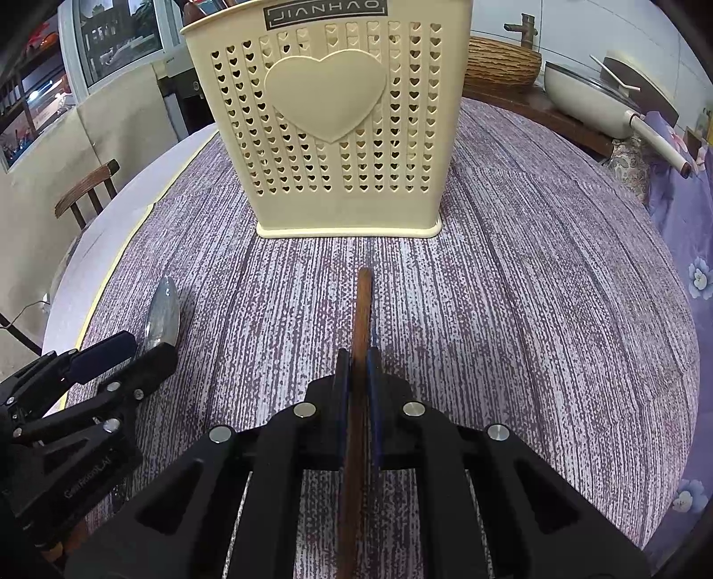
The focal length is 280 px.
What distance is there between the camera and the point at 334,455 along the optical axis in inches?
2.51

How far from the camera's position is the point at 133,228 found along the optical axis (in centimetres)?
22.6

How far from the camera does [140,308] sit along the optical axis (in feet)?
0.520

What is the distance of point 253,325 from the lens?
14.5cm

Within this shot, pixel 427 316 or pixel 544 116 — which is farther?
pixel 544 116

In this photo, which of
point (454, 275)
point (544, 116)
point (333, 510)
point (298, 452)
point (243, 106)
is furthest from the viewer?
point (544, 116)

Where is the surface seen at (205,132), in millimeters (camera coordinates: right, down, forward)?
(-275, -282, 382)

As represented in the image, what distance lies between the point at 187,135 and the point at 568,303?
1127mm

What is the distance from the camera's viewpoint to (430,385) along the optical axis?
0.120m

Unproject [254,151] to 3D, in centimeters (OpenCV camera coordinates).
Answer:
(-5.8, -7.7, 13.3)

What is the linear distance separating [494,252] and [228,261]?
0.598 feet

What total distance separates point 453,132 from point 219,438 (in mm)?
162

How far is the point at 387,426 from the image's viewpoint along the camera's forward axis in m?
0.074

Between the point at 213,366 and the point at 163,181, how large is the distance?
0.303 metres

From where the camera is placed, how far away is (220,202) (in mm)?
225

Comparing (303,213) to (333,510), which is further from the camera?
(303,213)

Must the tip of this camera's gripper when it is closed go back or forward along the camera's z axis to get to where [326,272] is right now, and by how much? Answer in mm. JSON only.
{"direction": "forward", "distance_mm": 36}

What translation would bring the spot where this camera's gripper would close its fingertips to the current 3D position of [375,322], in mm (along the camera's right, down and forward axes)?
(8, -18, 13)

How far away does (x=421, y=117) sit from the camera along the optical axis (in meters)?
0.112

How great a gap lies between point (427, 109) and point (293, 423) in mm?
140

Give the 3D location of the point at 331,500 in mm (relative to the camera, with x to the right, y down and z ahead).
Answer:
(-11, 90, 90)

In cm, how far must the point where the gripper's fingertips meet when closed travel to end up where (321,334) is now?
2.5

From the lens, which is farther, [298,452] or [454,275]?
[454,275]

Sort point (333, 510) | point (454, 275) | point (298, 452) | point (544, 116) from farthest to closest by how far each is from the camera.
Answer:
1. point (544, 116)
2. point (454, 275)
3. point (333, 510)
4. point (298, 452)

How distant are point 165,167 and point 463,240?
0.421m

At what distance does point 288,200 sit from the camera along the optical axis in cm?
16.5

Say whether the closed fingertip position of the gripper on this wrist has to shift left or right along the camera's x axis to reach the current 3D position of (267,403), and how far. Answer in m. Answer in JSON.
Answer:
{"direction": "left", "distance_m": 0.044}
